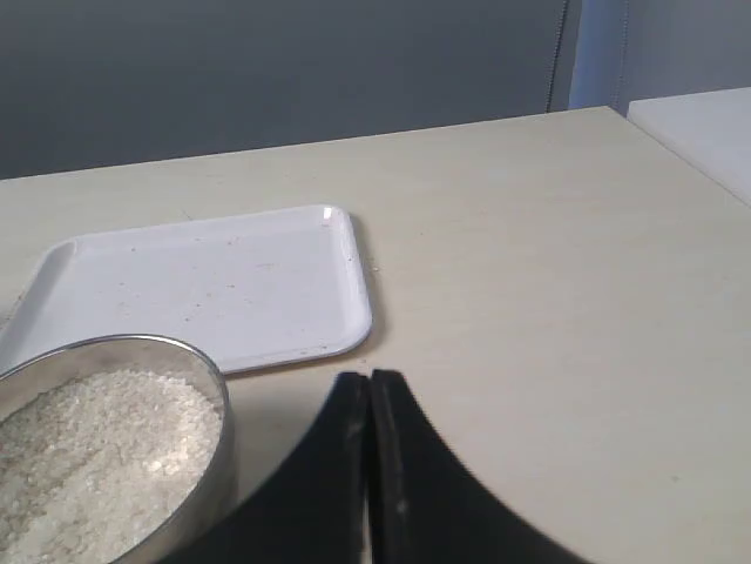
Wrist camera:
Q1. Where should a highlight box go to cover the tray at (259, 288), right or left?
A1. left

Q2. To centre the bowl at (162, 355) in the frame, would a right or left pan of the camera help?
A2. left

